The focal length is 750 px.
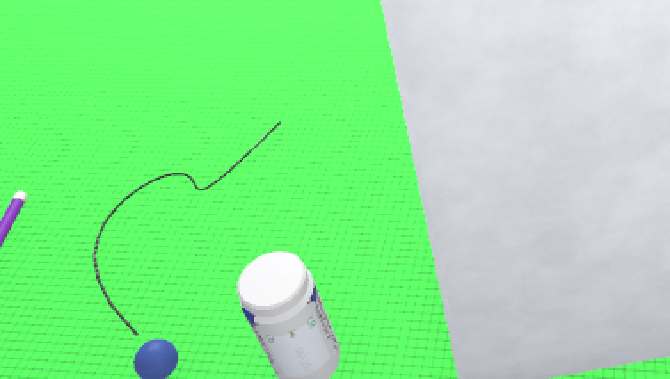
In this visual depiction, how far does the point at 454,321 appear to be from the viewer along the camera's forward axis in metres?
0.634

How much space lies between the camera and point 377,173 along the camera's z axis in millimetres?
935

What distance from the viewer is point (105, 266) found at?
36.77 inches

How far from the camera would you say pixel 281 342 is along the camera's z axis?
27.58 inches

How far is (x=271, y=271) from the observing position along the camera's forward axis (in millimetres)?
690

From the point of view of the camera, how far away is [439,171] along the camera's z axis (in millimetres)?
501

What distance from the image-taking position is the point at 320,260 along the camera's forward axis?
86.8cm

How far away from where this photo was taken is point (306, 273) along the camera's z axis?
0.686 m

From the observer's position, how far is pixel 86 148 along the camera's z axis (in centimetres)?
108.1
